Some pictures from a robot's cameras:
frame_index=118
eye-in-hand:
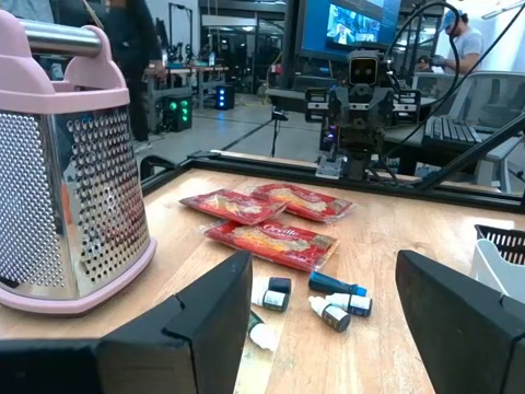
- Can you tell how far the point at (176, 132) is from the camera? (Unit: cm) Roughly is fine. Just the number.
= 488
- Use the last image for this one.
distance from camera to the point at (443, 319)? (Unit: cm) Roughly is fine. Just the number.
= 8
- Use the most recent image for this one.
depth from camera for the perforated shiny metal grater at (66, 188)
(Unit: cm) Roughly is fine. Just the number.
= 31
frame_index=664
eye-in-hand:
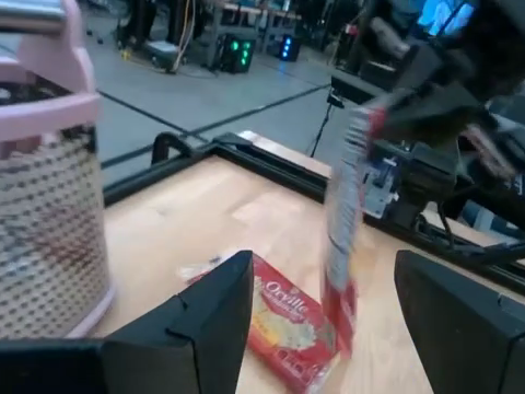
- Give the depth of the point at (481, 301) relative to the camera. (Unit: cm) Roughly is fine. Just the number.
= 7
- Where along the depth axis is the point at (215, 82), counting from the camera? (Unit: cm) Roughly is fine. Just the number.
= 421
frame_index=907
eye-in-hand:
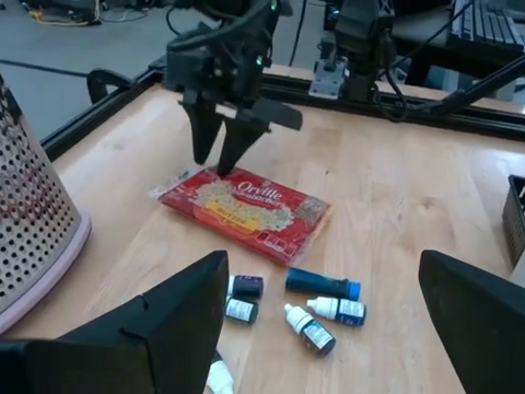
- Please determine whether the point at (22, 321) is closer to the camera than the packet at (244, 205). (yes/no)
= yes
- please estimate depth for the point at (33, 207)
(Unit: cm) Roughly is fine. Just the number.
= 28
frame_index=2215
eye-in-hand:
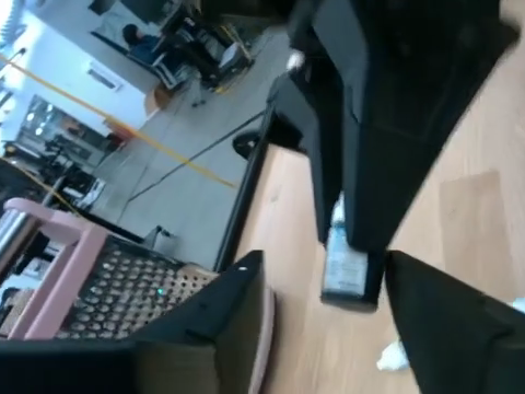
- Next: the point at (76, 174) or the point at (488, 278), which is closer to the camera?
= point at (488, 278)
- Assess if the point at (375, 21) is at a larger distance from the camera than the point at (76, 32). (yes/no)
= no
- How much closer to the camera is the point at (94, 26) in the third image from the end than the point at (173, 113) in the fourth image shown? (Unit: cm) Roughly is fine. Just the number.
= 96
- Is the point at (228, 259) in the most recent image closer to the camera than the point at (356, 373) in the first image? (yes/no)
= no
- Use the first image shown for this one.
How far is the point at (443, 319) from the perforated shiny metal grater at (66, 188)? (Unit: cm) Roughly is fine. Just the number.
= 31
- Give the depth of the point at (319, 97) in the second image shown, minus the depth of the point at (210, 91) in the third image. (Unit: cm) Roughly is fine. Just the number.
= 449
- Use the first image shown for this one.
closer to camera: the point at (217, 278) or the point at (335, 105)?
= point at (217, 278)
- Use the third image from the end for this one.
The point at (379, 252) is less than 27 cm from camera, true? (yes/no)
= no
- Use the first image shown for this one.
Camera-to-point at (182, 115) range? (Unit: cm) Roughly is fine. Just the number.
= 489
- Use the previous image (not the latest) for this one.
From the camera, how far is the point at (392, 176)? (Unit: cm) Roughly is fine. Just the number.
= 46
